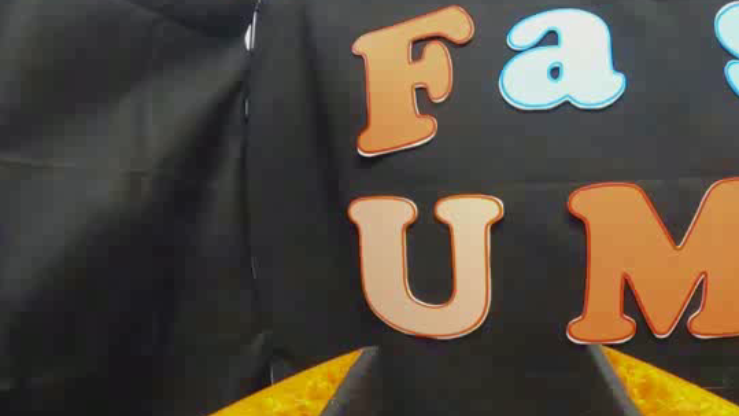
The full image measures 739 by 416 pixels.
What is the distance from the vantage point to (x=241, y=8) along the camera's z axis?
3.673ft

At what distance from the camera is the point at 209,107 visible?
3.309 feet

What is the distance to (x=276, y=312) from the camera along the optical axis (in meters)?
1.042

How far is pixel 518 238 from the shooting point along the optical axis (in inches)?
28.65

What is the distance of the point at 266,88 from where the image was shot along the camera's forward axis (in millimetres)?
1106

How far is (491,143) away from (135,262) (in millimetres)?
734

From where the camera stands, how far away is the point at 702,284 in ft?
1.805

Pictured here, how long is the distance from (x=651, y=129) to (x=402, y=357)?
0.691 meters

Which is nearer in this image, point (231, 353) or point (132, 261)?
point (132, 261)

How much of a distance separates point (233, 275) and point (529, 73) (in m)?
0.822

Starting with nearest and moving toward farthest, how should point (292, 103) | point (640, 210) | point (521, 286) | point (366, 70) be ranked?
point (640, 210) < point (521, 286) < point (366, 70) < point (292, 103)

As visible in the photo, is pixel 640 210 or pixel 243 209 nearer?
pixel 640 210

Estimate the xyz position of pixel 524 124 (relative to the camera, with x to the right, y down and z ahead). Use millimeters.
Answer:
(276, -171, 739)

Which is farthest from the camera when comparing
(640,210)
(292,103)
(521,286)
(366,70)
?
(292,103)

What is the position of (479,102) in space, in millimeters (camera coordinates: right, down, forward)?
(204, -229, 792)

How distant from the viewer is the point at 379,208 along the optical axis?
897 millimetres

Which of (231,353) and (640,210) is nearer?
(640,210)

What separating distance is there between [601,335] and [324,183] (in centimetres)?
68.3

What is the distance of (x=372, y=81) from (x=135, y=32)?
564 millimetres

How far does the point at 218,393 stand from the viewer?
2.908 ft

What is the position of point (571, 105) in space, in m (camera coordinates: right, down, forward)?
(0.352, -0.207, 0.696)

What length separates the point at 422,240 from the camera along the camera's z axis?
836mm

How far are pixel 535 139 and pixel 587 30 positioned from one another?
0.876 ft
